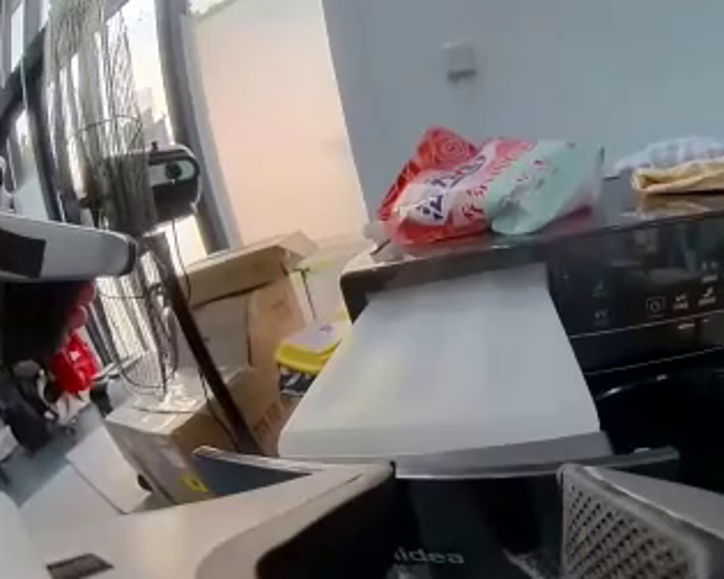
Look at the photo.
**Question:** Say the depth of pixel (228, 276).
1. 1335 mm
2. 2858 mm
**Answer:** 1

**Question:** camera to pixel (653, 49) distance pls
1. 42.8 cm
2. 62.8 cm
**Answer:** 2

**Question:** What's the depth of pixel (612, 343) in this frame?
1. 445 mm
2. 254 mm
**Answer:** 2

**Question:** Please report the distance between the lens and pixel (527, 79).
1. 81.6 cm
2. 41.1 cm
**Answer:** 1

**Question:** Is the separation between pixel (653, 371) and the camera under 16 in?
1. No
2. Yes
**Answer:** 2

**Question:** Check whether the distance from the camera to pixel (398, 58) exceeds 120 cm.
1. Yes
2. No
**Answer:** 2

